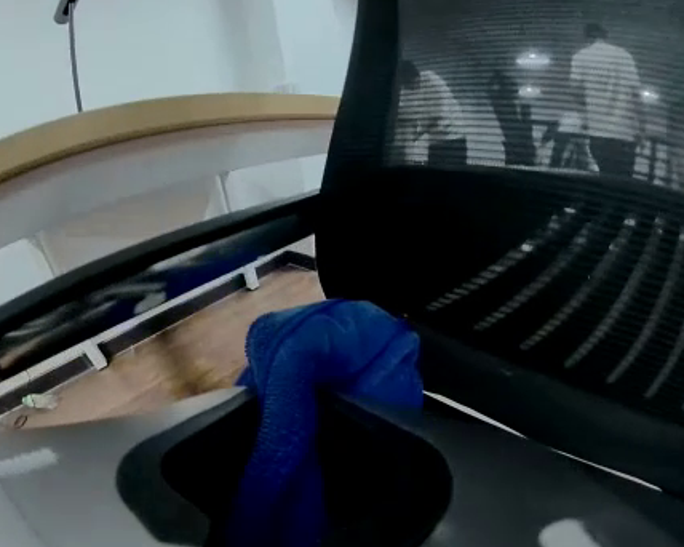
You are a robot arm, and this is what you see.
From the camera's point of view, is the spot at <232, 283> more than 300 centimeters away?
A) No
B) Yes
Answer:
A)
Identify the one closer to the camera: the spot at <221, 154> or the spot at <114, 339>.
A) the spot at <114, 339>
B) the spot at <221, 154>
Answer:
B)
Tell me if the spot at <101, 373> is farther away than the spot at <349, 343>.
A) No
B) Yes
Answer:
B)
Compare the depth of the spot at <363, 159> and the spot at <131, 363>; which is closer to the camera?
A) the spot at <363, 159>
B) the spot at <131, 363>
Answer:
A)
